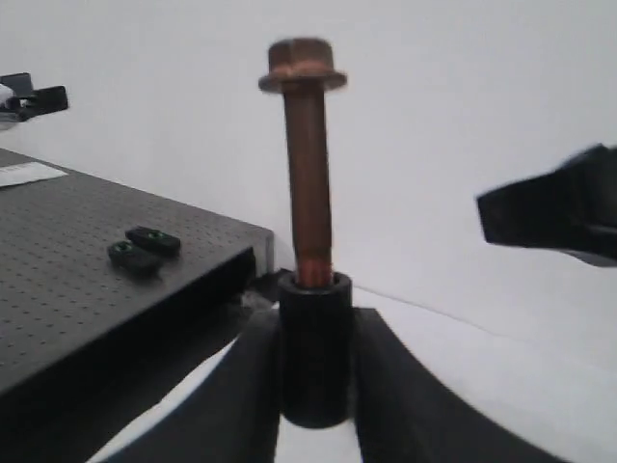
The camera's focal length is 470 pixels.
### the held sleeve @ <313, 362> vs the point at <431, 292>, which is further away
the point at <431, 292>

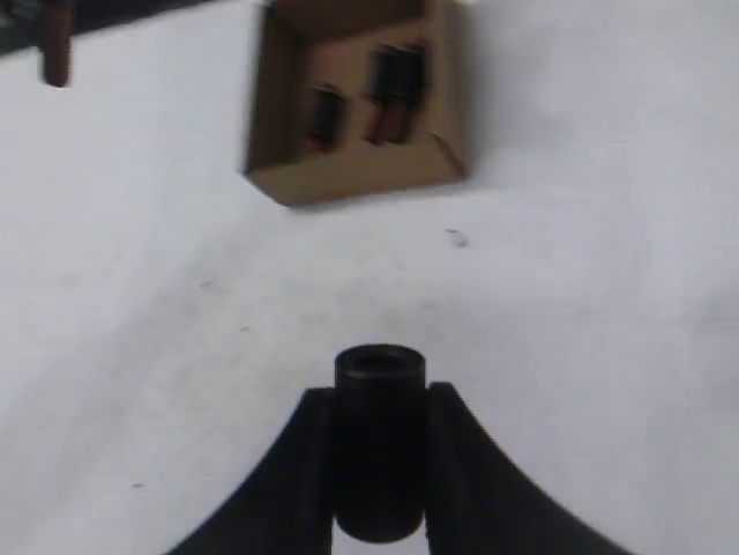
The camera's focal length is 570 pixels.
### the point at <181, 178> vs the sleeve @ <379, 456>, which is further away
the point at <181, 178>

